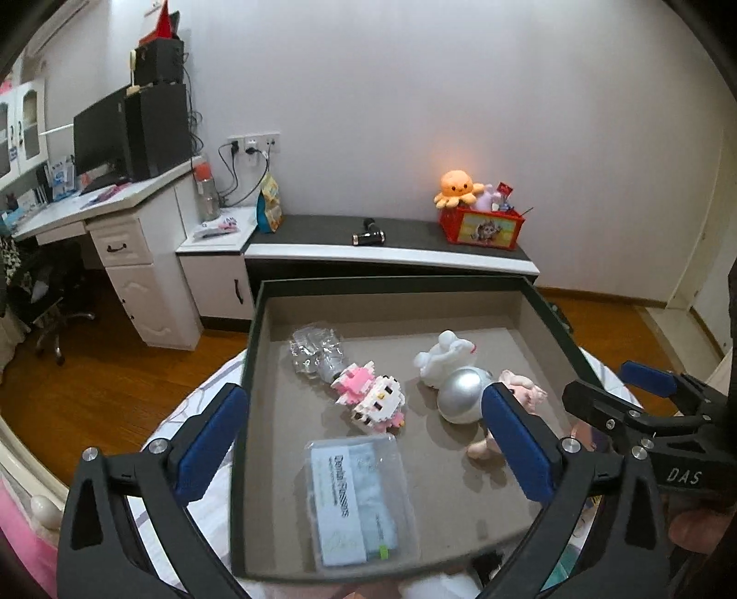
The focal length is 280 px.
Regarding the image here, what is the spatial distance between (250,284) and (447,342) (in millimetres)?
1001

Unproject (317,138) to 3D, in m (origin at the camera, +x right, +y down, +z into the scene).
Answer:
(-0.187, -0.692, 1.044)

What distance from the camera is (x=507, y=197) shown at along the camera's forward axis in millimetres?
1192

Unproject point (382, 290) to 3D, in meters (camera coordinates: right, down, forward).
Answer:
(0.020, -0.012, 0.272)

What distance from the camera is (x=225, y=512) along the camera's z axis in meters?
0.141

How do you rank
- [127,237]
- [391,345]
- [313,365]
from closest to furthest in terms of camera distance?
1. [313,365]
2. [391,345]
3. [127,237]

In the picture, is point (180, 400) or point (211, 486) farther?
point (180, 400)

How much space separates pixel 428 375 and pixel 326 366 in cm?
8.1

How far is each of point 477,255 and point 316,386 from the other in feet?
3.319

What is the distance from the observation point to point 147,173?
29.89 inches

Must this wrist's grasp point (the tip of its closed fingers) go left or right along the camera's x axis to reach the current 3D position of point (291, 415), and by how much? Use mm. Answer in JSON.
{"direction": "left", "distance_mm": 55}

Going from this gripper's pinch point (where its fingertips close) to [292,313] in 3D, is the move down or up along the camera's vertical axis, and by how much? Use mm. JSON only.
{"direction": "up", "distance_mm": 25}

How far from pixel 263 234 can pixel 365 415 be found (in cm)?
106.2

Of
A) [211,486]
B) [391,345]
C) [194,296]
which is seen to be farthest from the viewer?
[194,296]

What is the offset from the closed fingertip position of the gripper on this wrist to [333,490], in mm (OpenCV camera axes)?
(-16, 74, 8)

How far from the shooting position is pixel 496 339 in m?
0.284

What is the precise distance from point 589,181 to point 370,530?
1.747 metres

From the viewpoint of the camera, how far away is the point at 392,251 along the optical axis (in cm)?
103.2

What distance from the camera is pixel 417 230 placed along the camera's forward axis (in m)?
1.191

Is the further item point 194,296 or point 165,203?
point 194,296

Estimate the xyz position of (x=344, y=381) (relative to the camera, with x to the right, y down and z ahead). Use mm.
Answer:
(-12, 56, 198)

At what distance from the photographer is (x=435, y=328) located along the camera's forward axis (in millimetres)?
292

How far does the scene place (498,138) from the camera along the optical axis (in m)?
1.007

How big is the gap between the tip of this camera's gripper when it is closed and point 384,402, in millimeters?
73

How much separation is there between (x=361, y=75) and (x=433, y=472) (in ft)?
4.067

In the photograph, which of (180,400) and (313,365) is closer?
(313,365)

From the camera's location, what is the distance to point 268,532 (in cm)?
13.2
